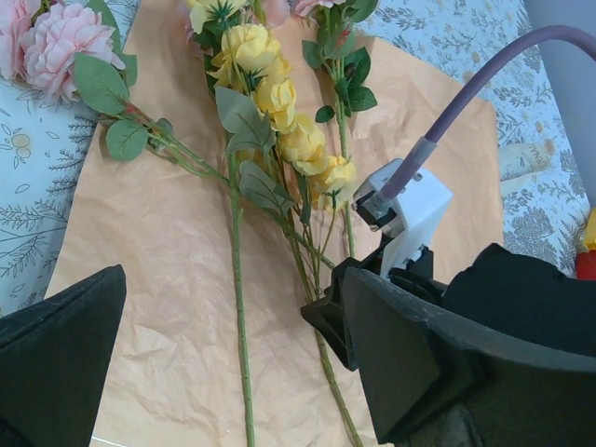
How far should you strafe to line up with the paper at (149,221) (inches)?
Left: 2.9 in.

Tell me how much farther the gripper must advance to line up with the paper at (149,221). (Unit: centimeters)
13.8 cm.

